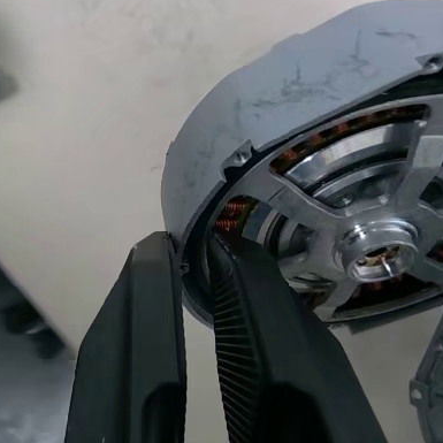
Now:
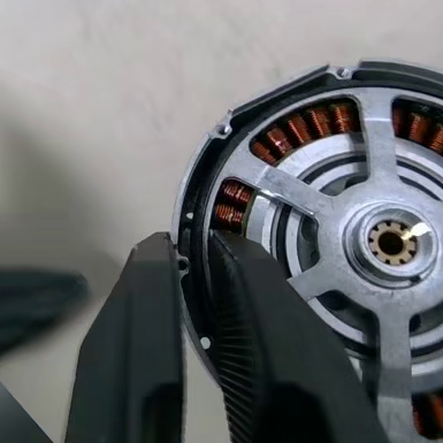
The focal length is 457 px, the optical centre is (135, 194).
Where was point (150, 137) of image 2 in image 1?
out of view
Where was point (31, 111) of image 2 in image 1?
out of view
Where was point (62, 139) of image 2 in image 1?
out of view
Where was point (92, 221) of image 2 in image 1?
out of view
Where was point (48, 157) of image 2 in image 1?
out of view
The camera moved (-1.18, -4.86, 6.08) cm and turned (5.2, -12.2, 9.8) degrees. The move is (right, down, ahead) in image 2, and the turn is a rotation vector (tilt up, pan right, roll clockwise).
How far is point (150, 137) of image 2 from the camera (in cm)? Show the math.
In image 1: out of view, so can't triangulate
Estimated depth ≈ 16.8 cm
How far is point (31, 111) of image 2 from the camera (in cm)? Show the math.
In image 1: out of view, so can't triangulate
Estimated depth ≈ 19.2 cm
